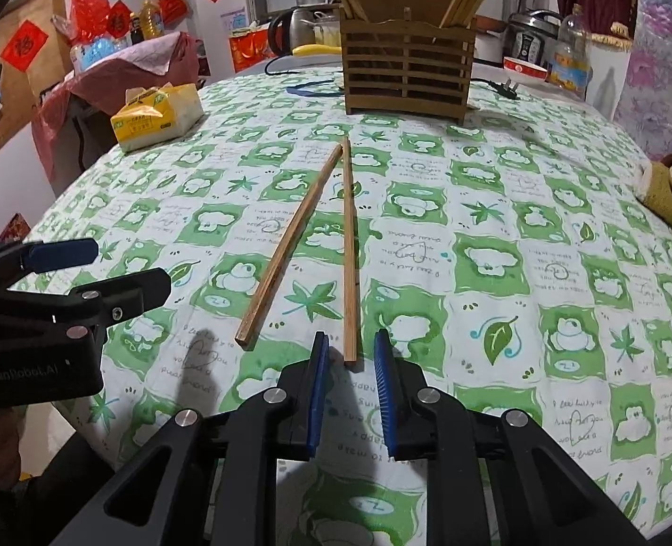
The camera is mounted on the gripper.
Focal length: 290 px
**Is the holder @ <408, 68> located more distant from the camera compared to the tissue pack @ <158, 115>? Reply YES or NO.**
NO

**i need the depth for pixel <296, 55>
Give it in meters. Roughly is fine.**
It's about 0.56 meters away.

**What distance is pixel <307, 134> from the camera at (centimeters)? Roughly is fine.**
27 centimeters or so.

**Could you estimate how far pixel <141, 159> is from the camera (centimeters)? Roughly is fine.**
About 30 centimeters.

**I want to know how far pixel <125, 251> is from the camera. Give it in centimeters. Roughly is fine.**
Roughly 18 centimeters from the viewpoint.

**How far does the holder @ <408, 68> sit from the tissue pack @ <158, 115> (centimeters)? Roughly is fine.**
Estimated: 32 centimeters.

